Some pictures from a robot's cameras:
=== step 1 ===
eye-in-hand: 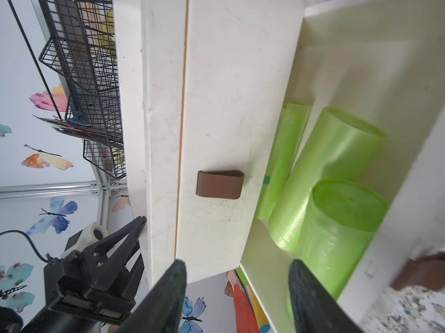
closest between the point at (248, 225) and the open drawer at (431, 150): The open drawer at (431, 150).
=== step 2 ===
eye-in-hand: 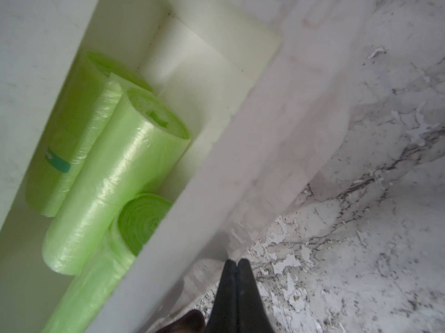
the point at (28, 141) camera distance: 0.096 meters.
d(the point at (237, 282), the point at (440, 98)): 0.183 meters.
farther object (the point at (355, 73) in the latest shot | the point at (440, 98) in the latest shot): The point at (355, 73) in the latest shot.
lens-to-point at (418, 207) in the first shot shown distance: 0.077 meters.
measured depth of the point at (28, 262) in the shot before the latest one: 0.569 meters.
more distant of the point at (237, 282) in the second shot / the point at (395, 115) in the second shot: The point at (395, 115) in the second shot.
